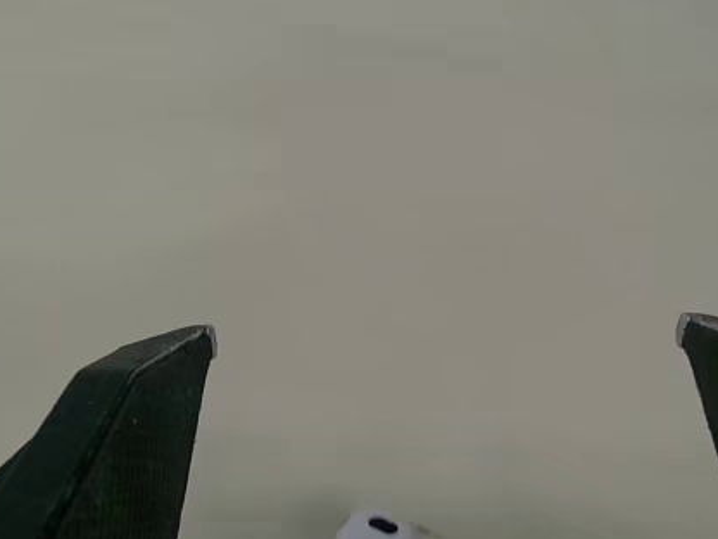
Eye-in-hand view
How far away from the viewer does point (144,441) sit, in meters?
~0.076 meters
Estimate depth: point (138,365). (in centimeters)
~7.9 centimeters
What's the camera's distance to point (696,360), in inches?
~3.8 inches
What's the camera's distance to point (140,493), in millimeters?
~75 millimeters
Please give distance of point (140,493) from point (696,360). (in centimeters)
~7.7 centimeters
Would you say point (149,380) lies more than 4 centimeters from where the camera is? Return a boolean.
true
